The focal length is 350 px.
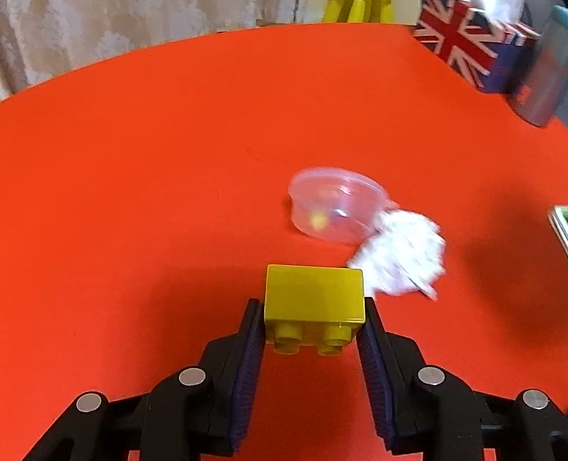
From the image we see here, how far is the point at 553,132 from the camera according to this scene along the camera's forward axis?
346 millimetres

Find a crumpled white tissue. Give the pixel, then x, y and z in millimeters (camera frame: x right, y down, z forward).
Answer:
(401,252), at (71, 14, 204)

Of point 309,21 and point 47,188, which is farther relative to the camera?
point 309,21

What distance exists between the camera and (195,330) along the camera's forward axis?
0.618 feet

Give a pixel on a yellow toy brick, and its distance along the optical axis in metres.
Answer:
[314, 304], 0.106 metres

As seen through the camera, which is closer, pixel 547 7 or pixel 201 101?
pixel 201 101

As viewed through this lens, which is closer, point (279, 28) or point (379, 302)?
point (379, 302)

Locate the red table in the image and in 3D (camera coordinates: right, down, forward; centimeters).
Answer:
[137, 159], at (-12.1, -5.7, 26.4)

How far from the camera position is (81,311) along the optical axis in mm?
188

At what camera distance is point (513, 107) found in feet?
1.17

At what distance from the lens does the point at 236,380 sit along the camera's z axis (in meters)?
0.08

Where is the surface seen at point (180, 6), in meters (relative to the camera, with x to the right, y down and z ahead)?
(-0.344, -0.711, 0.919)

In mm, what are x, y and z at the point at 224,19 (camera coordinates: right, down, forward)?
(-225, -743, 1063)

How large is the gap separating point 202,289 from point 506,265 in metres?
0.22

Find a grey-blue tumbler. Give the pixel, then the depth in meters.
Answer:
(554,68), 0.283 meters

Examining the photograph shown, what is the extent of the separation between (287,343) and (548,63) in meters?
0.42

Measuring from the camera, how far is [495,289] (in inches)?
8.36

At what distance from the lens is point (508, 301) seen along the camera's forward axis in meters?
0.21

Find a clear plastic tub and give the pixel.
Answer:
(338, 207)

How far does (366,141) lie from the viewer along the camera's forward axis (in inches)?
11.54

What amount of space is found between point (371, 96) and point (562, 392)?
32.2 centimetres

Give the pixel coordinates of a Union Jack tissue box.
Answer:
(475,34)

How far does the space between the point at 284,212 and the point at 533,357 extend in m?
0.20
